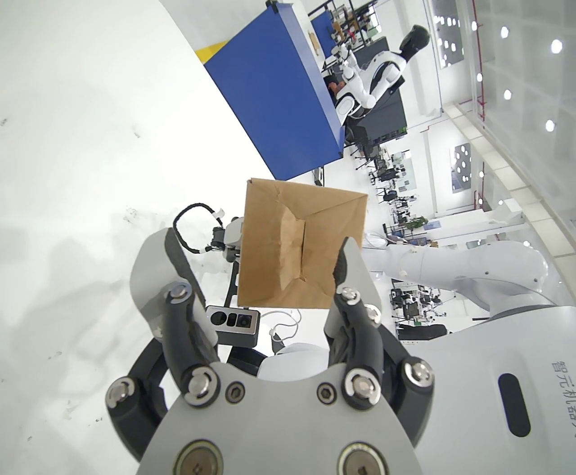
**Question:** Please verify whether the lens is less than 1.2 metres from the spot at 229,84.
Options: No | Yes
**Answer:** Yes

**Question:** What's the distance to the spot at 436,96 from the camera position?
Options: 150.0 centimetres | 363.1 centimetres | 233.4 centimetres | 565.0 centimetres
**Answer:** 565.0 centimetres

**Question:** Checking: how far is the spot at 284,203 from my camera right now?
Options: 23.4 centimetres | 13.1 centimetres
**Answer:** 13.1 centimetres

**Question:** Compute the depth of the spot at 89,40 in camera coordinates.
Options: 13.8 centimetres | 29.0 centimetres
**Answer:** 29.0 centimetres

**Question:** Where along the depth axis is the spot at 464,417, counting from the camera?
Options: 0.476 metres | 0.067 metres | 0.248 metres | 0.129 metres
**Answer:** 0.248 metres

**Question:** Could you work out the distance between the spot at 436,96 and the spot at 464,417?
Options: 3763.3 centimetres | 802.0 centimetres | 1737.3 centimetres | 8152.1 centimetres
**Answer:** 802.0 centimetres

